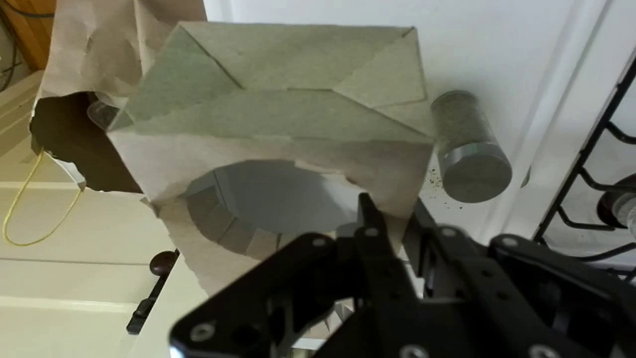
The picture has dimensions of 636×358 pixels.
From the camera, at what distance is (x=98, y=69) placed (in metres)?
0.435

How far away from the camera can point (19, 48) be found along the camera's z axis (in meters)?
1.357

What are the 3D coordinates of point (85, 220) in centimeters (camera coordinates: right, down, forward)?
(-58.8, 10.0, 91.1)

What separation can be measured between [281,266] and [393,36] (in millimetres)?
110

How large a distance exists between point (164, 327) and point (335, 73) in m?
0.545

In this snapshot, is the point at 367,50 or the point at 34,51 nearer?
the point at 367,50

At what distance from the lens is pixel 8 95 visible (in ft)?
4.159

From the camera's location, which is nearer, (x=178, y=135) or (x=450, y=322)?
(x=450, y=322)

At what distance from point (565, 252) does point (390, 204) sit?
0.459 metres

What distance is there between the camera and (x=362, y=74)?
0.465 feet

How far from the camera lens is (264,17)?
283 mm

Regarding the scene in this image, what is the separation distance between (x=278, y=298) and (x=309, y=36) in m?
0.112

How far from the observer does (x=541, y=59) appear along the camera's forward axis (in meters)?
0.280

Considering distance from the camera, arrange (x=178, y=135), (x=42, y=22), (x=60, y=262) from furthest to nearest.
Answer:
(x=42, y=22) → (x=60, y=262) → (x=178, y=135)

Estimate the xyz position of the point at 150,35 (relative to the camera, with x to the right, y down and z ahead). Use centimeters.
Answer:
(-22.0, -18.8, 47.2)

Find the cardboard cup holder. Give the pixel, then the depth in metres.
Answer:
[283, 110], 0.130 metres

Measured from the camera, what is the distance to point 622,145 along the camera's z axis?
0.380 m

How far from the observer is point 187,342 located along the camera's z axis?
79mm
